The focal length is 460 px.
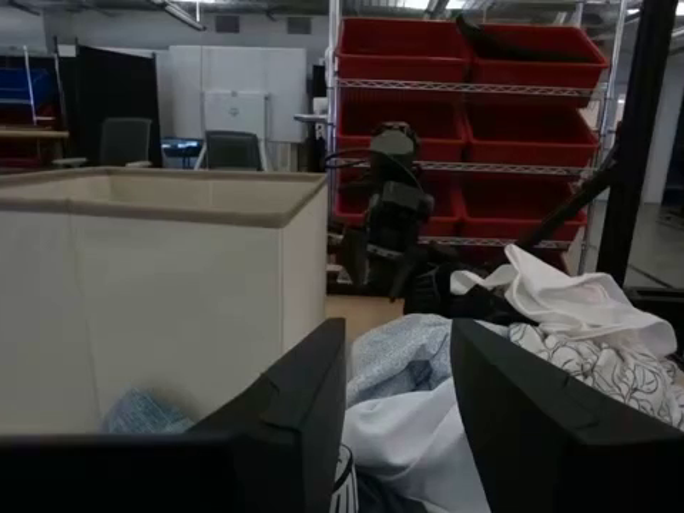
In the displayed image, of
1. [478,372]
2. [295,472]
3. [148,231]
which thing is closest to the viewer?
[295,472]

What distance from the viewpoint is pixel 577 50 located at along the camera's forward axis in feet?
6.188

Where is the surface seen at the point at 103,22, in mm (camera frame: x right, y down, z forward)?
(-2558, -2516, 5044)

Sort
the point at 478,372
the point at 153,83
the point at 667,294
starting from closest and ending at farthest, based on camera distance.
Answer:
the point at 478,372, the point at 667,294, the point at 153,83

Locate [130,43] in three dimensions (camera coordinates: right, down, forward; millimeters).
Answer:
(-2273, -2293, 5048)

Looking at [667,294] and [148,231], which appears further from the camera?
[667,294]

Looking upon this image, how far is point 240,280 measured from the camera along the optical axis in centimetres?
29.8

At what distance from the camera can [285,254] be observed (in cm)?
30.9

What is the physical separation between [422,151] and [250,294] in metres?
1.699

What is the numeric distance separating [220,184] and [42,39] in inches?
237.20

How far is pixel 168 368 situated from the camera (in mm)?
321

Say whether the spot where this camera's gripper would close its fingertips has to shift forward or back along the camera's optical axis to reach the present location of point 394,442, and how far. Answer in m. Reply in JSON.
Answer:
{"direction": "forward", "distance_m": 0.172}

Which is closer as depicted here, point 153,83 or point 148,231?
point 148,231

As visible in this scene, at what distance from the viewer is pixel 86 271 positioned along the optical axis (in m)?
0.305

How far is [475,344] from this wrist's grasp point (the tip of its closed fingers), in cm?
2.2

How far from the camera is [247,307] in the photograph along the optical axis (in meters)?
0.303

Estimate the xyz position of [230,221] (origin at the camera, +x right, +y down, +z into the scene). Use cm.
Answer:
(-6.9, -2.2, 28.9)

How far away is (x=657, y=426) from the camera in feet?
0.191

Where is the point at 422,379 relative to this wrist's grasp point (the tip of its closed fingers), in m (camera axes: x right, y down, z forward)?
(0.049, 0.078, 0.254)

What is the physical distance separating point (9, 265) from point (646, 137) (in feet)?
2.625

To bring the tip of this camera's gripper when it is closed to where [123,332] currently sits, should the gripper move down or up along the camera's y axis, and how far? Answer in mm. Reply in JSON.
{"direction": "down", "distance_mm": 31}

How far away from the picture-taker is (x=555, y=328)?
1.421 ft

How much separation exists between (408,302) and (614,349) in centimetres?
24.0

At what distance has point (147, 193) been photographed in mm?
565

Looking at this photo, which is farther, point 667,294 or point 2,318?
point 667,294

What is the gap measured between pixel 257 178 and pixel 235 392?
29.5 cm
